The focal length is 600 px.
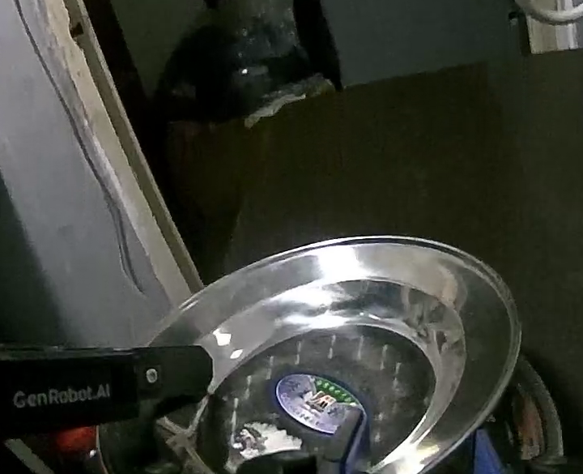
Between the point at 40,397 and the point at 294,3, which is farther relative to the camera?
the point at 294,3

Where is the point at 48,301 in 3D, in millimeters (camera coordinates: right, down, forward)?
(-495, 118, 1143)

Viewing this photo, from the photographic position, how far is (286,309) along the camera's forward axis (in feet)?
0.765

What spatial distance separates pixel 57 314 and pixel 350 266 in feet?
3.505

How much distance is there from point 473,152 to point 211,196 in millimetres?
1569

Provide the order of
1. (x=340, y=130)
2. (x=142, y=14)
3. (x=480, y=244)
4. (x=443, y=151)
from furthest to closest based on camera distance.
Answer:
(x=142, y=14) > (x=340, y=130) > (x=443, y=151) > (x=480, y=244)

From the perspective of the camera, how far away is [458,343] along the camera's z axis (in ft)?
0.589

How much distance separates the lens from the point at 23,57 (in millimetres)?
884

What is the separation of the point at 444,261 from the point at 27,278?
3.560 feet

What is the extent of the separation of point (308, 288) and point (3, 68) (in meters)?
0.877

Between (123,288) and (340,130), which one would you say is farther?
(123,288)

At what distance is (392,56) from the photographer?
1.180 metres

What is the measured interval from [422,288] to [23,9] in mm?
883

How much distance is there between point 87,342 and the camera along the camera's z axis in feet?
3.918

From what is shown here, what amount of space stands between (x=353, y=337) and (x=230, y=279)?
0.193 feet

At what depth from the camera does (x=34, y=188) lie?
39.72 inches

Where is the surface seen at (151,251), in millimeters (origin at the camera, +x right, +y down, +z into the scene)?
(-255, 23, 1075)

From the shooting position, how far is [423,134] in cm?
48.8

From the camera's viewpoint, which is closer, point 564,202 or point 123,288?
point 564,202

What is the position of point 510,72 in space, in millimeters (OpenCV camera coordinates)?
(209, -166, 550)

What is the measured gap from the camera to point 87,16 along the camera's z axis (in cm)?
90.7

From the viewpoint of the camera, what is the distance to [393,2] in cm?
111.5

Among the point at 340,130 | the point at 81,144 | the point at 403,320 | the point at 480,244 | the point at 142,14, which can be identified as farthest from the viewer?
the point at 142,14
